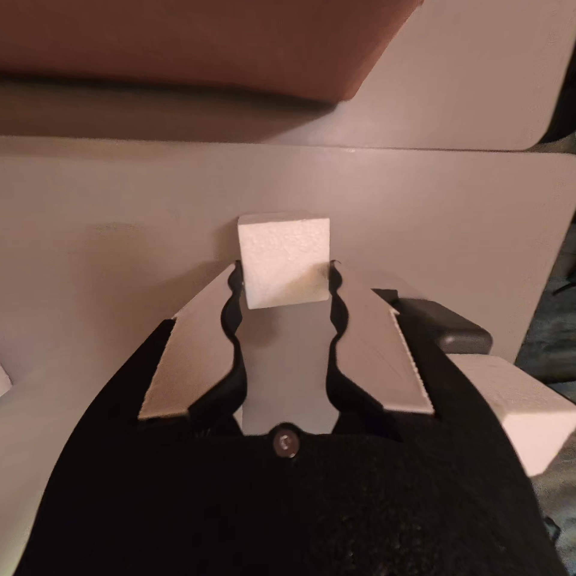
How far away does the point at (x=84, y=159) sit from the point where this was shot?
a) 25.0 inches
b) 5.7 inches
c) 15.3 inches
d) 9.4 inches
b
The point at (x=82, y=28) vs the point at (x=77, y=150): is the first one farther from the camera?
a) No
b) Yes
a
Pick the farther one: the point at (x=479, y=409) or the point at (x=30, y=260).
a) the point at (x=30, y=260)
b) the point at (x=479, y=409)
a
